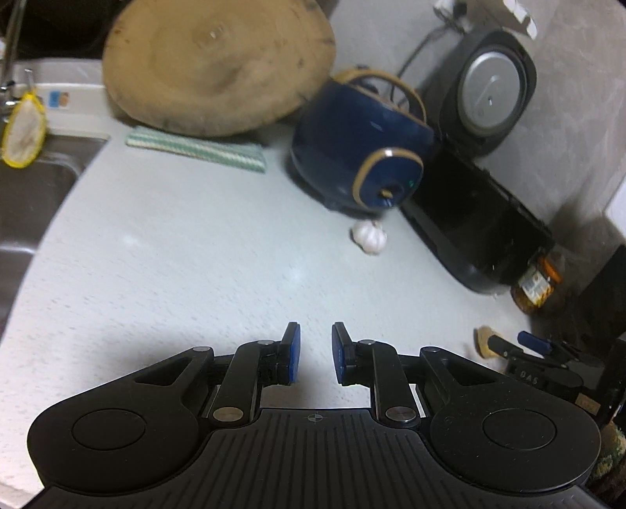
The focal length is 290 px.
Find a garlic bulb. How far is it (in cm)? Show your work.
Position in the image: (368, 234)
Opposite edges: (357, 221), (383, 248)
Size in pixels = sqrt((383 - 357)**2 + (248 - 221)**2) = 37 px
True size ~ 5.3 cm
Distance = focal length * true size / size in pixels = 290 * 5.3 / 37 = 41.5 cm
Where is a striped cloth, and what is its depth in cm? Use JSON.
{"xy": [246, 156], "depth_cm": 44.6}
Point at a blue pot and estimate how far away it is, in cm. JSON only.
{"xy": [359, 149], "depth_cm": 37.4}
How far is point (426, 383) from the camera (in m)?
0.08
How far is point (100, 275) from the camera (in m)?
0.20
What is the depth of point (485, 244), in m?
0.42
